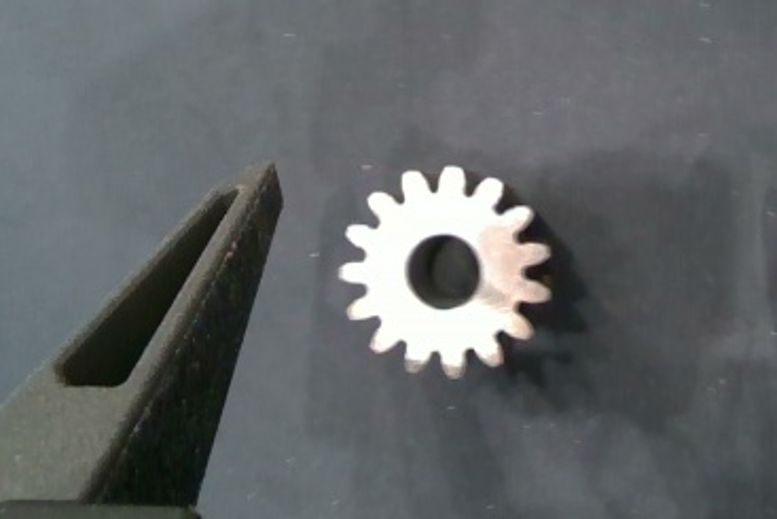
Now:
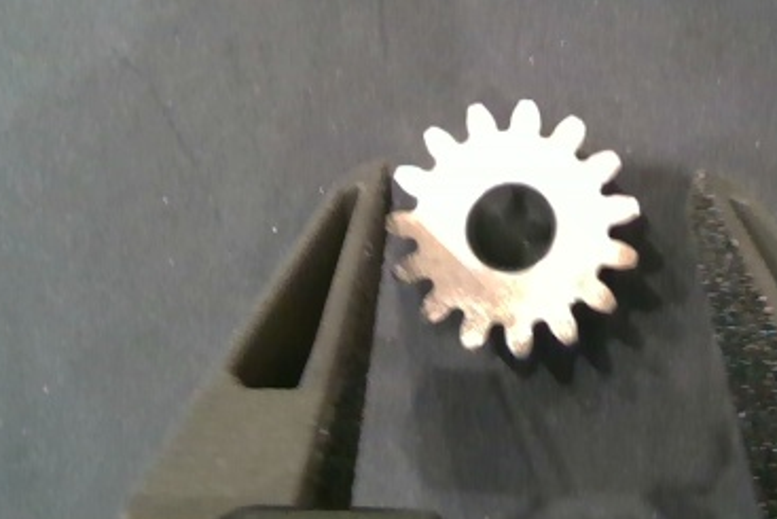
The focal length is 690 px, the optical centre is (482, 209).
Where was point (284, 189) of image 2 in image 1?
[320, 220]
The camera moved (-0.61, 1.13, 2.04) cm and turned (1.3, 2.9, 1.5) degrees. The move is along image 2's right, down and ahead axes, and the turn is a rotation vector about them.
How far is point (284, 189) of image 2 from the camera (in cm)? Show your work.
Same point in image 1: (320, 220)
Lens distortion: small
Without the rotation = (320, 220) rotated by (-1.3, -2.9, -1.5) degrees = (283, 241)
Shift in y = 241 - 189 = 52 px
Pixels from centre = 241 - 209 = 32 px
Depth = (focal length * move down - pixels from centre * move ahead) / shift = (690 * 1.13 - 32 * 2.04) / 52 = (779.7 - 65.28) / 52 = 714.42 / 52 = 13.7 cm
